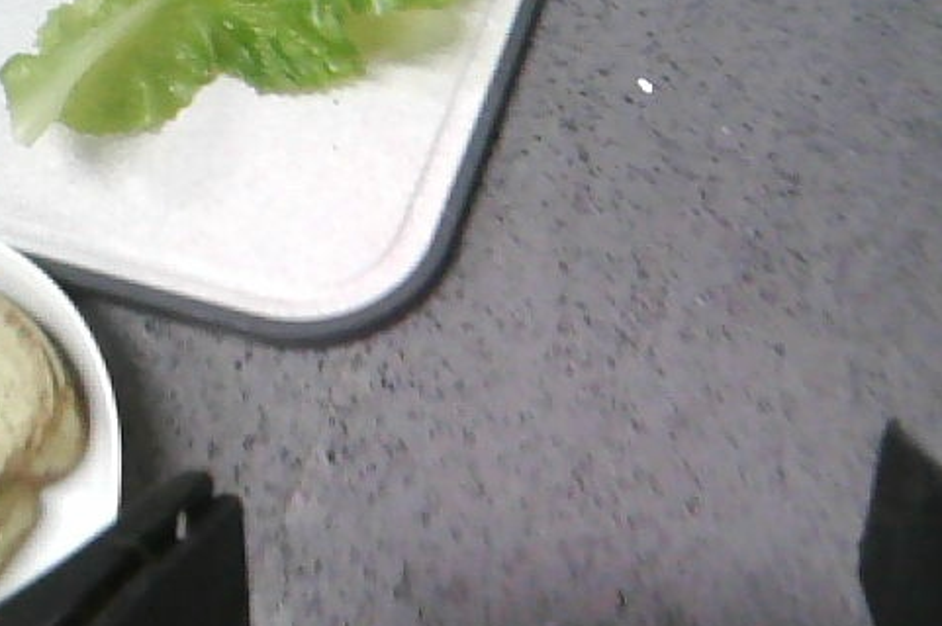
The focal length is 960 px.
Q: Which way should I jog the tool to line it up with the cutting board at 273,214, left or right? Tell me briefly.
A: Hmm, left.
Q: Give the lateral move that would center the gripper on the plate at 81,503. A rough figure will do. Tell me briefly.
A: Probably 4 in to the left.
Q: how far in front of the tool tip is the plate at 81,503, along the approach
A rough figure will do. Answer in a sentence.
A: That'd be 4 in.
